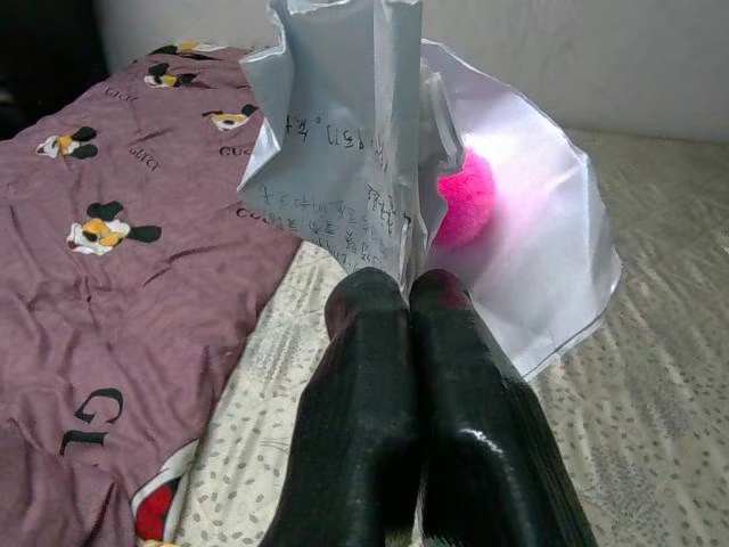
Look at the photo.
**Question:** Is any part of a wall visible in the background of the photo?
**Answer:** Yes, a pale wall is visible.

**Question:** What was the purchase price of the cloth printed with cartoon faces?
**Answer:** The price of the cloth cannot be determined from the photo.

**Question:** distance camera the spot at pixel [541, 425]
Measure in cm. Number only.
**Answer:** 7

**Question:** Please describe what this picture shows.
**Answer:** A black two-fingered gripper points towards a crumpled silvery-white wrapper with writing on it and a fuzzy bright pink ball, on a pale patterned surface beside a mauve cloth printed with cartoon dog faces.

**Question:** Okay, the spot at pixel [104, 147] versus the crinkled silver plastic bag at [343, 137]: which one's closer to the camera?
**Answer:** crinkled silver plastic bag at [343, 137]

